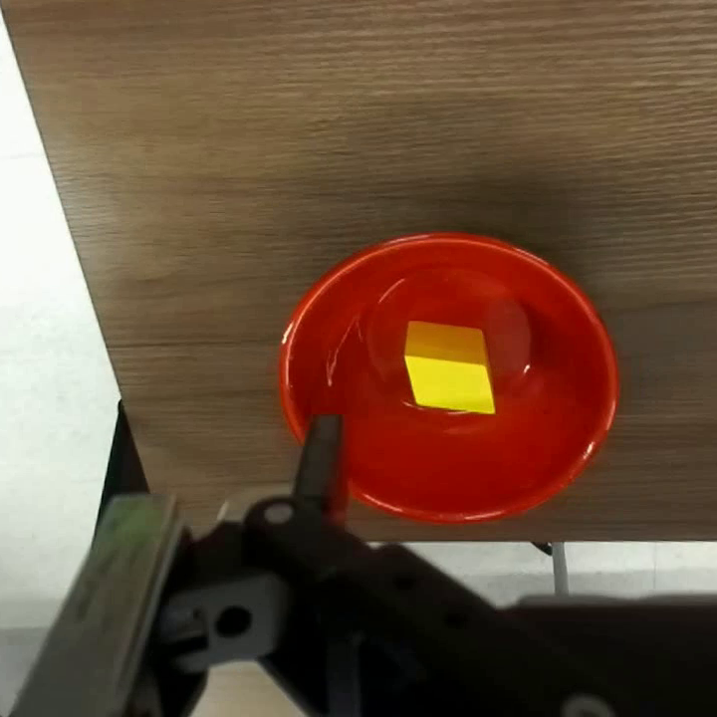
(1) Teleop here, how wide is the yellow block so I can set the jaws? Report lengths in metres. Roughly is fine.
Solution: 0.04
